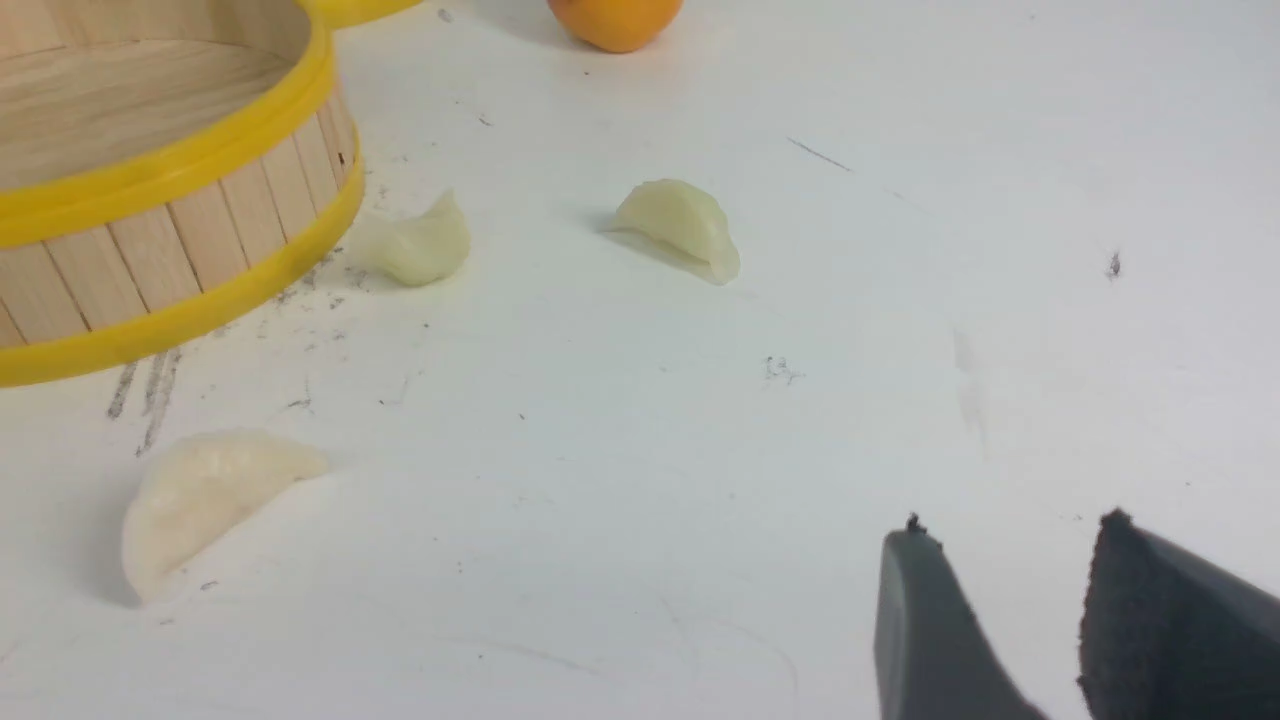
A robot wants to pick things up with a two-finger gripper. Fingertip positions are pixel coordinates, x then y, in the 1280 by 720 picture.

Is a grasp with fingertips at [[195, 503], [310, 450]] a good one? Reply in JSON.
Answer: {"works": false, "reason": "finger_hits_object"}

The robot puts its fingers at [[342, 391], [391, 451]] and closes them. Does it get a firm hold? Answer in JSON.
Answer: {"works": false, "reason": "misses"}

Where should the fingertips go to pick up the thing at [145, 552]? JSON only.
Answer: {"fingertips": [[151, 452], [288, 542]]}

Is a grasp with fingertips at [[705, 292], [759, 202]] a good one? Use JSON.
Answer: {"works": false, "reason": "slips"}

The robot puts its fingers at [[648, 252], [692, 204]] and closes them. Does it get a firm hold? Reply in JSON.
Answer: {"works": true}

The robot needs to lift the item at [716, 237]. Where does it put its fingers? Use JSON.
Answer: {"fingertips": [[589, 204], [760, 250]]}

